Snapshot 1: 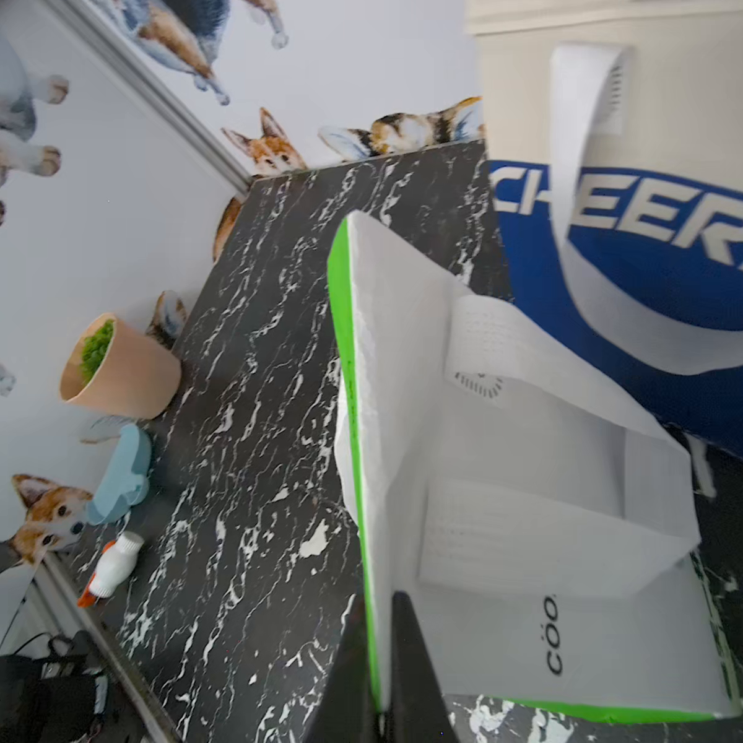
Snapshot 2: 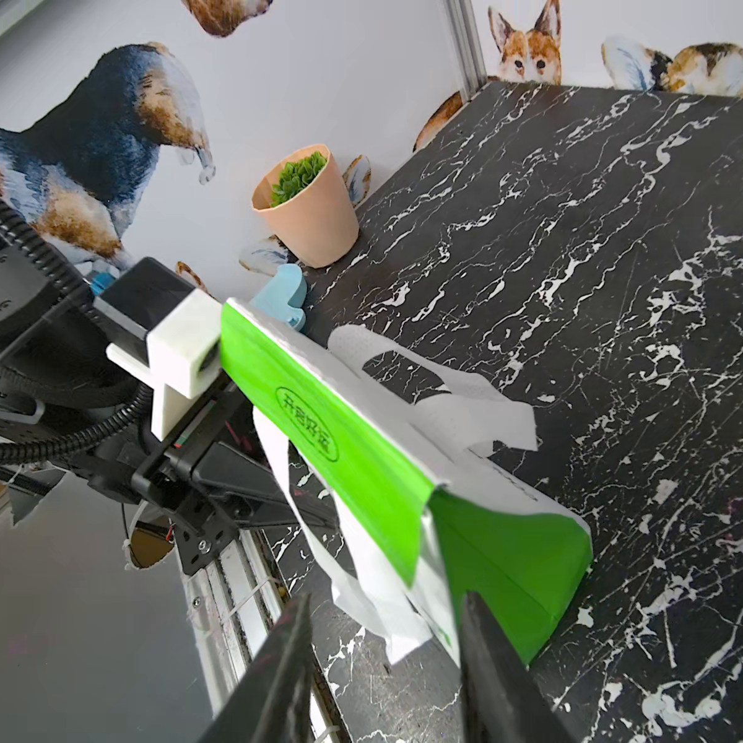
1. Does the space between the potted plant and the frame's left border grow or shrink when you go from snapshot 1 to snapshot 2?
grow
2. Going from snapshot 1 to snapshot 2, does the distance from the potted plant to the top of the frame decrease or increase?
decrease
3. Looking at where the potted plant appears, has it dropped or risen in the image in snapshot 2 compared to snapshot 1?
risen
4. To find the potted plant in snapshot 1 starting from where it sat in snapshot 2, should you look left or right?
left
